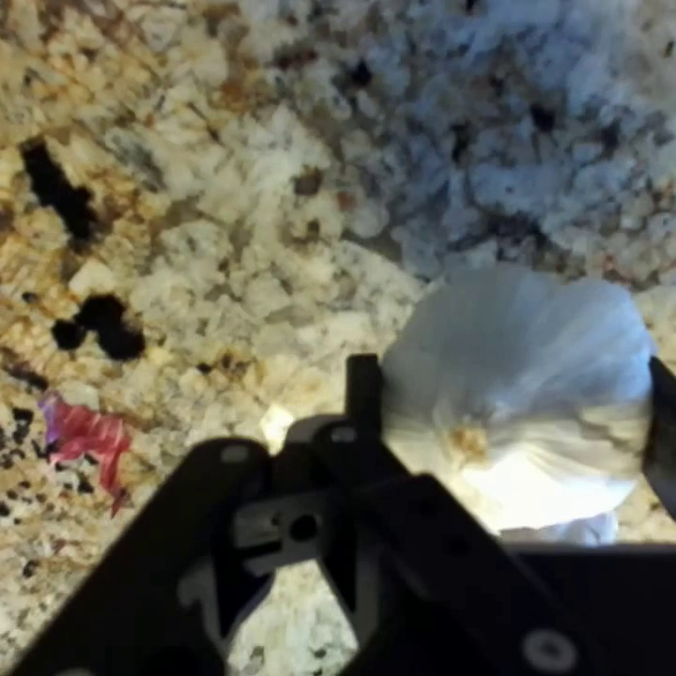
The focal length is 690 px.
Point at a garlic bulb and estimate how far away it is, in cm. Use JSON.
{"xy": [519, 353], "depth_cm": 13.6}
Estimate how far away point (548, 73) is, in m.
0.168
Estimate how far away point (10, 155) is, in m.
0.187
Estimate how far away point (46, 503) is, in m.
0.237
